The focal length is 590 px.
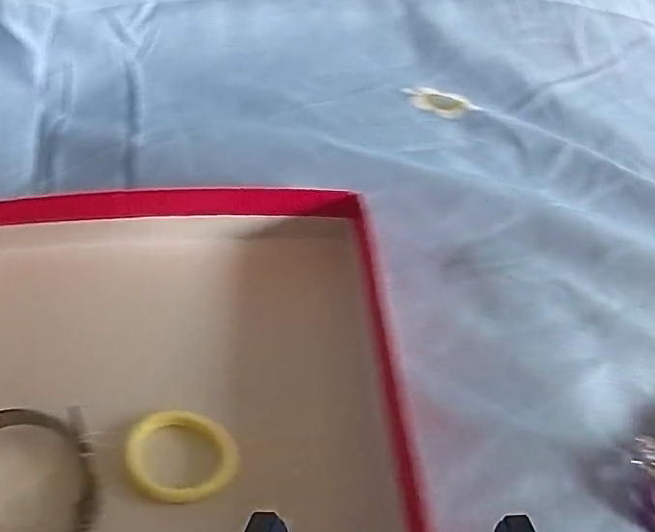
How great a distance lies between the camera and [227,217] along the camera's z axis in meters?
0.278

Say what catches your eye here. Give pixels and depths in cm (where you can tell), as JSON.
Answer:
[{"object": "red-rimmed tray", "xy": [388, 363], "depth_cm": 20.5}, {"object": "yellow ring", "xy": [182, 457]}, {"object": "gold watch", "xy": [18, 493], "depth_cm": 17.9}]

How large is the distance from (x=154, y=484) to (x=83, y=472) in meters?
0.026

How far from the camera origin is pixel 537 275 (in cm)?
27.3

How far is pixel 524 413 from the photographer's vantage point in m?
0.218

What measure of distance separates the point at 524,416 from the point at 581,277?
9.1 centimetres

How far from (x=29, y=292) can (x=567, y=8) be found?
44.2cm

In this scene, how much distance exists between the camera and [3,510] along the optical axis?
174mm

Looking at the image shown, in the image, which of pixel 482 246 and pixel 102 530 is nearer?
pixel 102 530

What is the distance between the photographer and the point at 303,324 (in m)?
0.246

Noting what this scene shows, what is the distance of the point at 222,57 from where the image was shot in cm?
39.5

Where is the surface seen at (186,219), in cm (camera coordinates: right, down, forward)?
(-6.7, -2.3, 27.6)

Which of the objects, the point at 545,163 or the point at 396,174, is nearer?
the point at 396,174

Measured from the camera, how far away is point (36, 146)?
13.86 inches

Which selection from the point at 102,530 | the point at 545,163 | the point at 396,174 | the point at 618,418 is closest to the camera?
the point at 102,530

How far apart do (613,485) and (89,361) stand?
0.696 ft

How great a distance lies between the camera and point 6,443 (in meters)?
0.193

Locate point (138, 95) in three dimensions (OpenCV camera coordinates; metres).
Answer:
(-0.126, -0.117, 0.373)
